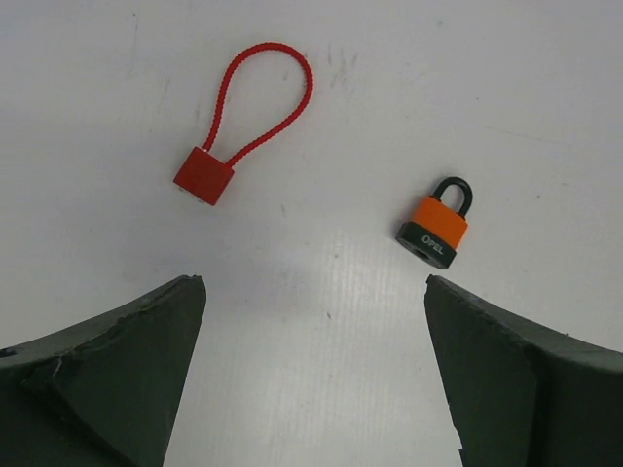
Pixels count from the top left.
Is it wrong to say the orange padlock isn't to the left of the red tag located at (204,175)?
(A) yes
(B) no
B
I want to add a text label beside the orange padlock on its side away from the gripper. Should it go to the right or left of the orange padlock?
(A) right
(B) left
A
